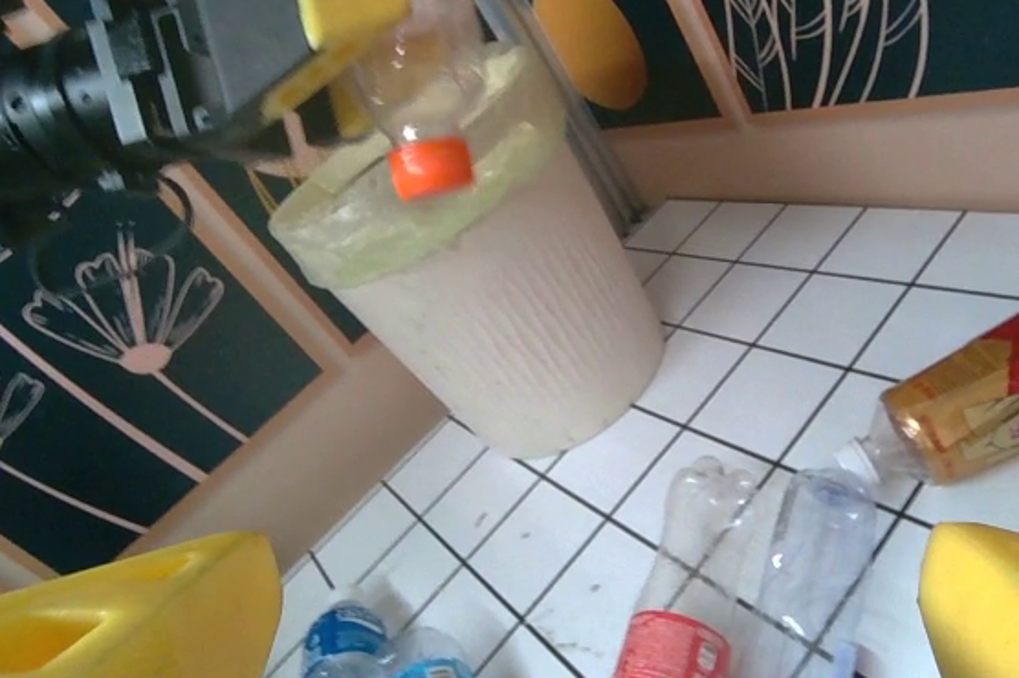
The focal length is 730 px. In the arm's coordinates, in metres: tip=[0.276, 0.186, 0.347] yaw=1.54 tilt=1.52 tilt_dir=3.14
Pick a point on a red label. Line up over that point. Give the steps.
Red label: at (675, 656)
Spot straight below the gripper: below the picture
Offset right in the picture ≈ -0.095 m
Offset up in the picture ≈ 0.180 m
Picture right, in the arm's axes = (cos(yaw), sin(yaw)) = (cos(1.54), sin(1.54)) = (0.031, 1.000)
Picture up, in the arm's axes = (-sin(yaw), cos(yaw)) = (-1.000, 0.031)
Move = offset right * picture right + offset up * picture up = -0.095 * (0.031, 1.000) + 0.180 * (-1.000, 0.031) = (-0.183, -0.089) m
Goal = tip + move = (0.276, 0.186) + (-0.183, -0.089) = (0.093, 0.097) m
Distance to move = sqrt((-0.183)^2 + (-0.089)^2) = 0.203 m
Already lined up (within 0.02 m)? 0.203 >= 0.02, so no
